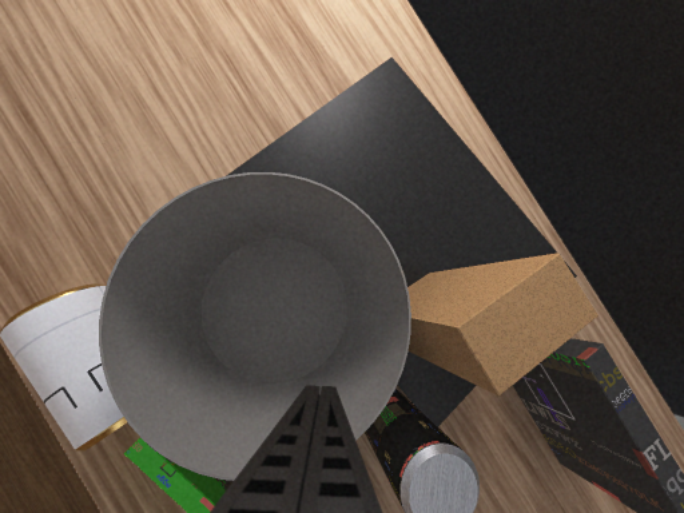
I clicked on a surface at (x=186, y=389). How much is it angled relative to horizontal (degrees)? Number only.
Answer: 78
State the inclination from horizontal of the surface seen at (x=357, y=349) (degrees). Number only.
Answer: 76
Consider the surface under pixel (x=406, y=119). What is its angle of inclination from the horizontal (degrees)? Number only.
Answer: 0
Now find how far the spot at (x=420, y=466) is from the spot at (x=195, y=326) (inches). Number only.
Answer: 8.6
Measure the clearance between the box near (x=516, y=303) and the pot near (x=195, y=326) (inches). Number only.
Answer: 0.2
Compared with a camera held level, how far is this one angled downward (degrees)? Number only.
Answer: 79
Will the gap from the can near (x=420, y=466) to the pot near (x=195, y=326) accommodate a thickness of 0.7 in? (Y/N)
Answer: Y.
